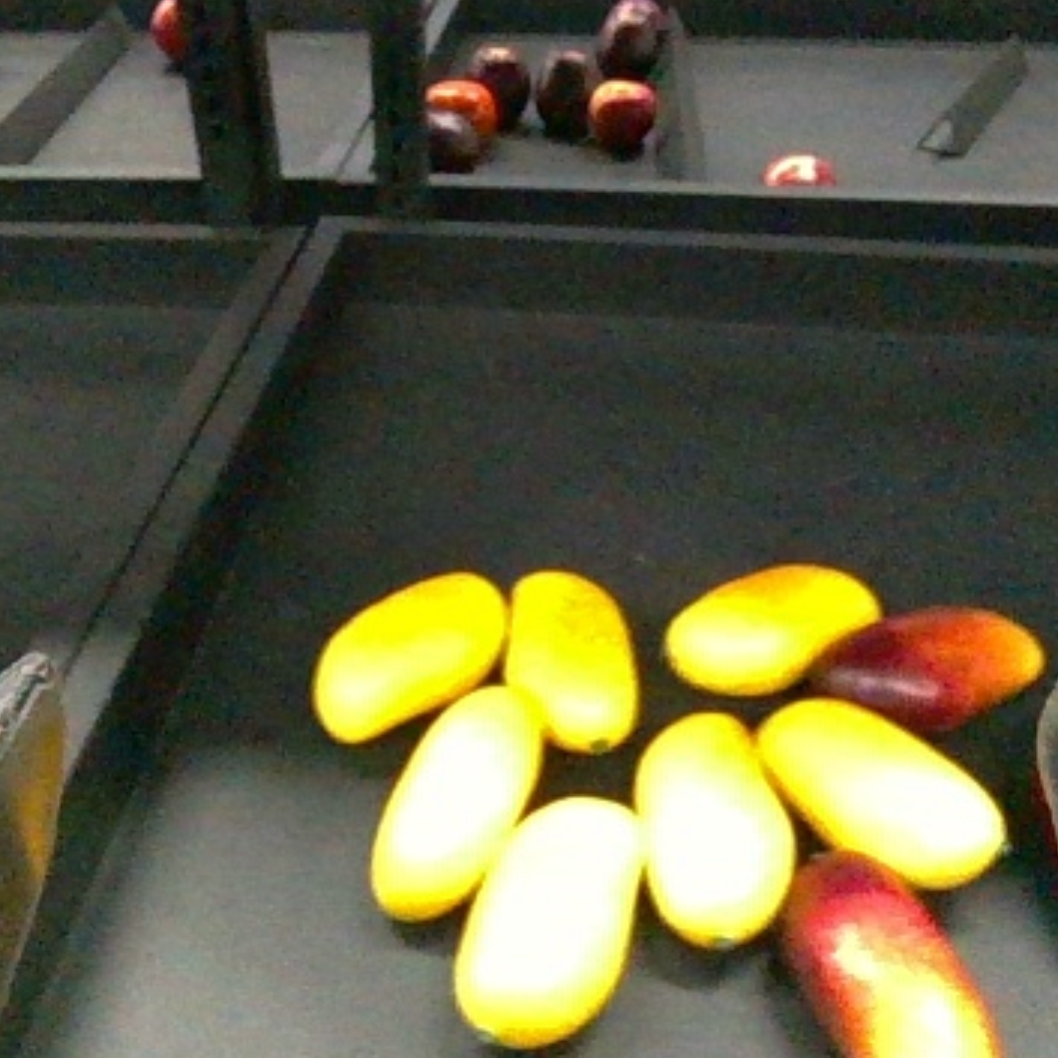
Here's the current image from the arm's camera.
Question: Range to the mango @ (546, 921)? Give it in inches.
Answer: Maybe 19.0 inches.

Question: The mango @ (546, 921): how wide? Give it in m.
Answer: Roughly 0.067 metres.

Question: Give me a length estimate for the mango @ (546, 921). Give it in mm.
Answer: It measures roughly 111 millimetres.

